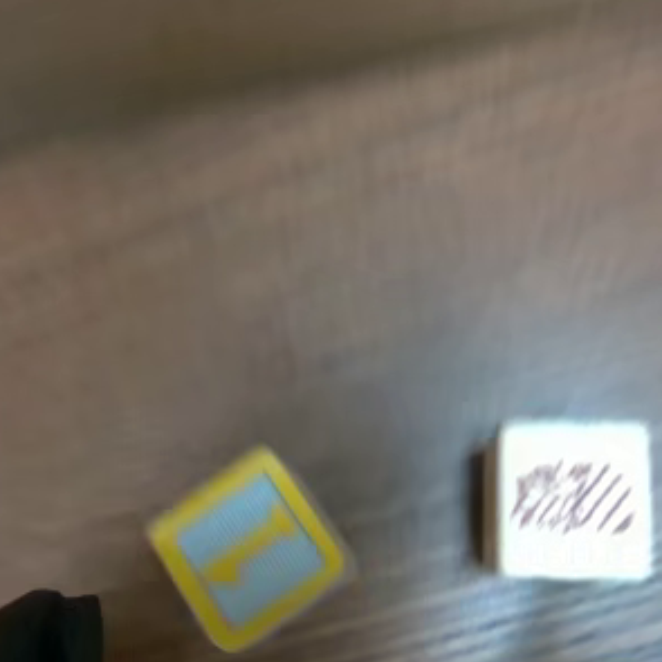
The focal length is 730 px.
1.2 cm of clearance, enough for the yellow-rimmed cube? no
